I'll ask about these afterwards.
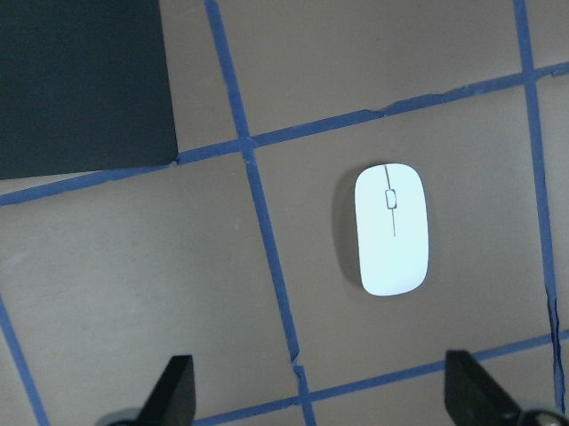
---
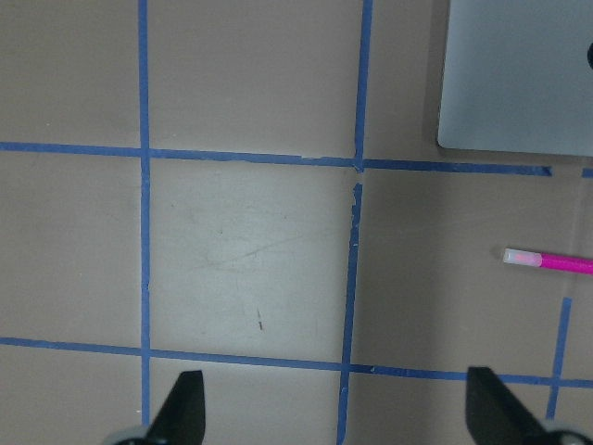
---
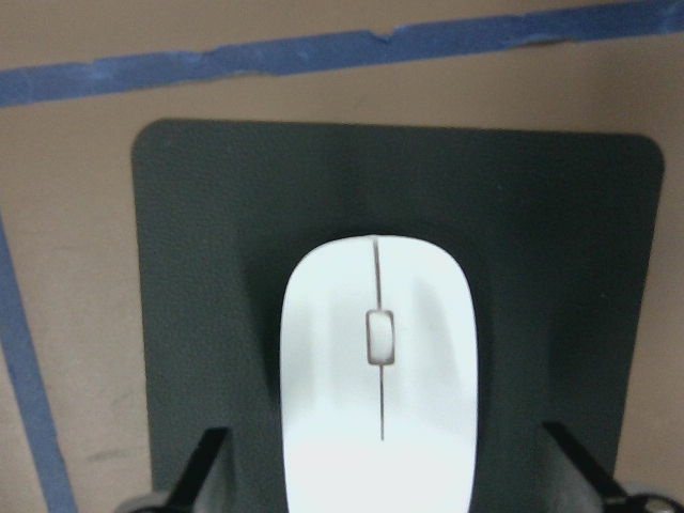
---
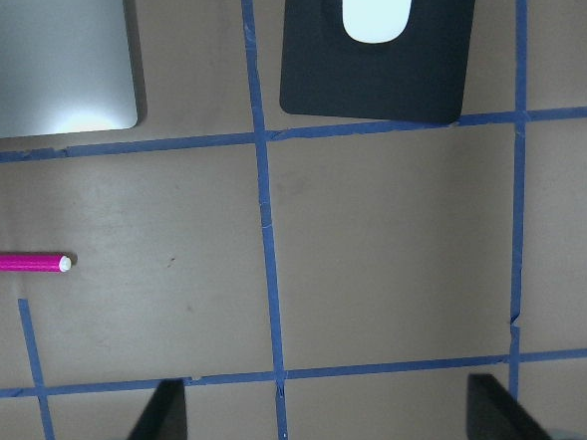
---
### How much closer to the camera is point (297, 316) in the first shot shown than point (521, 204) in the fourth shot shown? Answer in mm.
67 millimeters

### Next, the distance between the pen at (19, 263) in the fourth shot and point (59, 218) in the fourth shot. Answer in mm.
56 millimeters

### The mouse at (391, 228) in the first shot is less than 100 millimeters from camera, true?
no

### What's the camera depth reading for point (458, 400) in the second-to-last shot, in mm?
154 millimeters

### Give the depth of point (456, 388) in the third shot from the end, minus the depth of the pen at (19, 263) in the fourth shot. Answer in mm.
85 millimeters

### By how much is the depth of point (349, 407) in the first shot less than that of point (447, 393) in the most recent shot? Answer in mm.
85 millimeters

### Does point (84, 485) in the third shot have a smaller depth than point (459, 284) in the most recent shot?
yes

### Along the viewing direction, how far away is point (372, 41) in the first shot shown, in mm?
324 millimeters

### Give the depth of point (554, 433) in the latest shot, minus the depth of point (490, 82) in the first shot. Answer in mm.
154 millimeters

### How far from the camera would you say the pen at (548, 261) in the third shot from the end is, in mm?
469 millimeters

